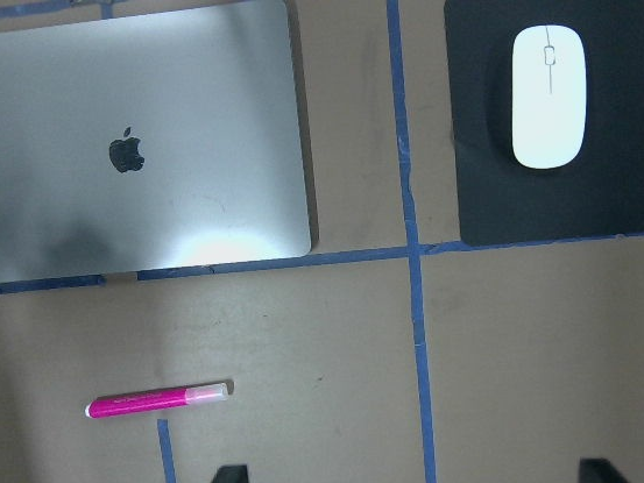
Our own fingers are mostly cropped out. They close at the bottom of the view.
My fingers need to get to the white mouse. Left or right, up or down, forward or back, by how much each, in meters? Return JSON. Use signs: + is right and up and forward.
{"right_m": 0.130, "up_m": 0.175, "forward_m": 0.292}
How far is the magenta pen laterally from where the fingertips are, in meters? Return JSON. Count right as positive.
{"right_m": -0.212}
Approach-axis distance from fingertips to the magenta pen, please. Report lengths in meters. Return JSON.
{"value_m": 0.331}
